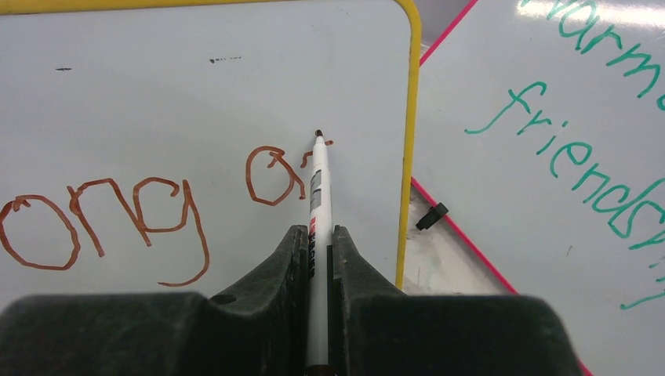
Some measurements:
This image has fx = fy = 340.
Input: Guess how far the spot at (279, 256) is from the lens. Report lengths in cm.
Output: Looks like 10.5 cm.
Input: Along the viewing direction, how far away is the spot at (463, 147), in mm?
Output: 349 mm.
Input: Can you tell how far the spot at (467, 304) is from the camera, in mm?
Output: That's 33 mm.
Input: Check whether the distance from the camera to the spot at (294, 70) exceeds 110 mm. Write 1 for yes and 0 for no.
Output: 1
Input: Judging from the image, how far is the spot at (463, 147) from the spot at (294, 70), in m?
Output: About 0.236 m apart.
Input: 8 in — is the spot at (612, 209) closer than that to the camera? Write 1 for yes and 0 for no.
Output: 0
